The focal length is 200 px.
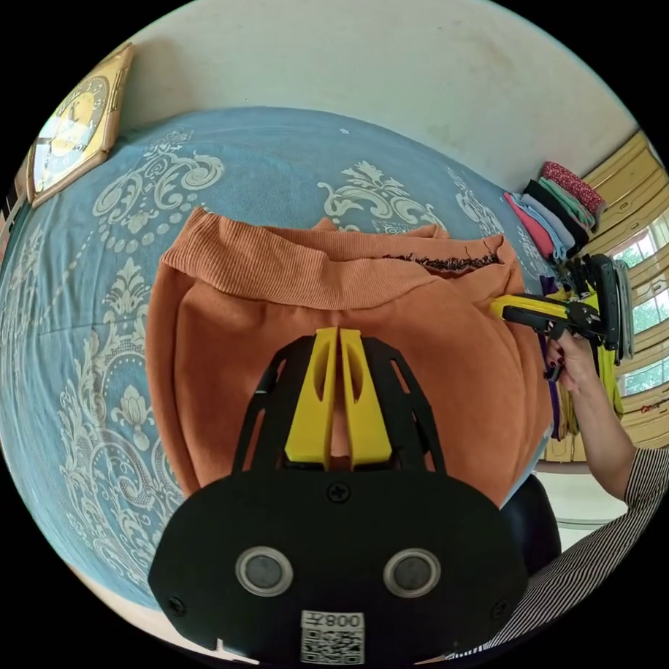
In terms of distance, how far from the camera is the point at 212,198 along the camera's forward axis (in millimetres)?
263

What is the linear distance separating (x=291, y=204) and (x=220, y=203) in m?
0.12

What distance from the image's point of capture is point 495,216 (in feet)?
2.01

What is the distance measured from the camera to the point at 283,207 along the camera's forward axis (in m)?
0.30

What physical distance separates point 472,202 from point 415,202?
14.62 inches

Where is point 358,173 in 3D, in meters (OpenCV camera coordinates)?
(0.053, -0.365, 0.381)

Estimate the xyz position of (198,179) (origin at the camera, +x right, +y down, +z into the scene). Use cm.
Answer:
(-25.1, -28.4, 26.3)

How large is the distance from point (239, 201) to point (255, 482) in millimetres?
371

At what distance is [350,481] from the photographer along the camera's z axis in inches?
1.94

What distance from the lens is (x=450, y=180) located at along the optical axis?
555 mm

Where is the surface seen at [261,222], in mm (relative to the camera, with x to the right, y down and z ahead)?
(-113, -172, 278)

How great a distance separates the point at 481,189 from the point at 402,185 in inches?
25.98

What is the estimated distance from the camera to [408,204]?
1.318 ft

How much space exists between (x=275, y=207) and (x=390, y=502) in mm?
373

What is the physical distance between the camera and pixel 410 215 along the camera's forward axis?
1.284 ft

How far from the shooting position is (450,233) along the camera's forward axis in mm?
428

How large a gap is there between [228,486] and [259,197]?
37.8cm

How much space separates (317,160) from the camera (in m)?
0.36
